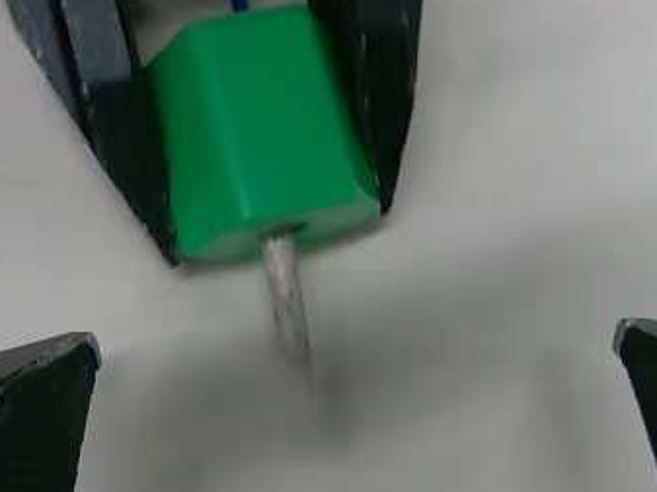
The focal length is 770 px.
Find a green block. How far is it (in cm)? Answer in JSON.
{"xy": [262, 145], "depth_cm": 10.5}
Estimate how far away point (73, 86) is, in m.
0.11
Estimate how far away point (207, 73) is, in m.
0.11
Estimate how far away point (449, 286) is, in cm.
12.8
